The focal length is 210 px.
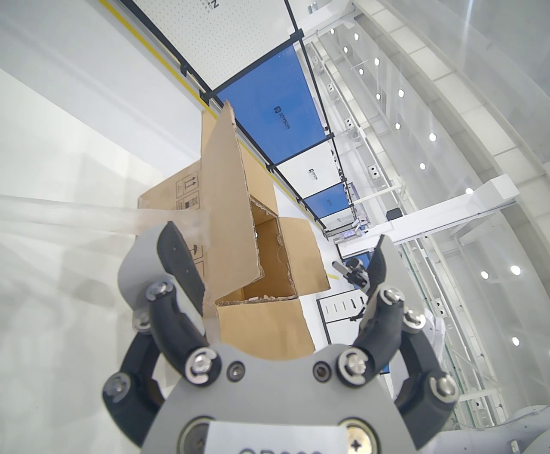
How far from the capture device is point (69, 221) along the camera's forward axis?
274mm

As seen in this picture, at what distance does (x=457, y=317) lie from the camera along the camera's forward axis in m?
5.448

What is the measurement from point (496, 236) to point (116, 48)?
7537mm

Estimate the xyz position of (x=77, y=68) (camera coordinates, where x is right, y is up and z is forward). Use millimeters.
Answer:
(-1035, 813, 941)

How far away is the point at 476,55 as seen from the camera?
3.850 m

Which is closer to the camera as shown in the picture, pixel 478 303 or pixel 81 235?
pixel 81 235

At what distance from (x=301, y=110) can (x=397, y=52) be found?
5606mm

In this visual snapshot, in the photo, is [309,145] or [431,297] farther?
[431,297]

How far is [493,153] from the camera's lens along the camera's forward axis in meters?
4.168

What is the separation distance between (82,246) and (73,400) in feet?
0.636

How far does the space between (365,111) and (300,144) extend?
17.238ft

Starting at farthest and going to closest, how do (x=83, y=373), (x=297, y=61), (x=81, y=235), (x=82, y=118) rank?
(x=297, y=61) > (x=82, y=118) > (x=81, y=235) > (x=83, y=373)

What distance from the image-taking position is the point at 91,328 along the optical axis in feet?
0.848

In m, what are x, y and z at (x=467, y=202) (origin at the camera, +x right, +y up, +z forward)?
(4.290, 0.563, 4.464)

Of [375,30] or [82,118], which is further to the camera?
[375,30]

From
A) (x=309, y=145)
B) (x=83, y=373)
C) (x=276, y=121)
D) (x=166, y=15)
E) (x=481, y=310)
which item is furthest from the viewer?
(x=481, y=310)

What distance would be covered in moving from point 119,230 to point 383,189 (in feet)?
22.885

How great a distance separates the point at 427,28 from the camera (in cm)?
463.4

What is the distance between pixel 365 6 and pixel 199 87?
7280 mm

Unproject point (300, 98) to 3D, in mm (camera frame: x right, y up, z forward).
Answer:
(244, 1510, 2366)

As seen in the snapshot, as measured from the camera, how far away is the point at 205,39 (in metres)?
1.708

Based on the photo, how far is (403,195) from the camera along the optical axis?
6.182 m

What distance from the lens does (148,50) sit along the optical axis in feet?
4.988
